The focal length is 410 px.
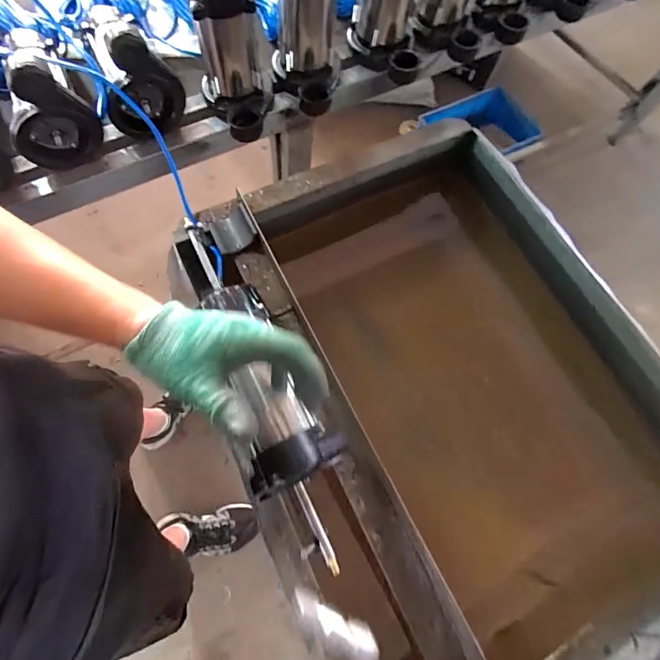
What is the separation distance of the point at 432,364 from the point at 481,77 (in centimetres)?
157.6

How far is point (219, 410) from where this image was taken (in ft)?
0.96

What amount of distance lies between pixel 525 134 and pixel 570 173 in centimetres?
43.0

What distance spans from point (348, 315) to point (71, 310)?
594mm

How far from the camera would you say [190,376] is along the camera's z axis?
304 millimetres

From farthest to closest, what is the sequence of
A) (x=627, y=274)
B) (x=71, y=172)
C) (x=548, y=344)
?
(x=627, y=274)
(x=548, y=344)
(x=71, y=172)

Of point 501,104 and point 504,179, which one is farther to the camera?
point 501,104

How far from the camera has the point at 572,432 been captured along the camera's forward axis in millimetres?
796

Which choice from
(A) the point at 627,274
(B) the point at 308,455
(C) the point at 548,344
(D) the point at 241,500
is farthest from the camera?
(A) the point at 627,274

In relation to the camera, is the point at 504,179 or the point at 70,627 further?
the point at 504,179

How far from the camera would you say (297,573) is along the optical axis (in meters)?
0.51

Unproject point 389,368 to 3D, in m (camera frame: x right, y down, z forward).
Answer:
(0.115, 0.071, 0.849)

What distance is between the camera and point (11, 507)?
0.955 feet

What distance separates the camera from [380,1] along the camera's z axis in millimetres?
651

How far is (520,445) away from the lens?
2.717 feet

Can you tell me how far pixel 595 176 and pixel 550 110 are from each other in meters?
0.35

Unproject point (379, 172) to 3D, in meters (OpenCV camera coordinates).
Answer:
(0.083, -0.274, 0.691)

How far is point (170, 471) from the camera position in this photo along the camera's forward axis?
50.92 inches

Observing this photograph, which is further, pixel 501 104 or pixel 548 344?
pixel 501 104

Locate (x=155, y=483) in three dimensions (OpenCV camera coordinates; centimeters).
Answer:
(-53.4, 45.7, 127.8)

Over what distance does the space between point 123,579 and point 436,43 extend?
0.98 metres

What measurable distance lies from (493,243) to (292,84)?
496 mm

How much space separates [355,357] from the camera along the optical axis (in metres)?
0.84
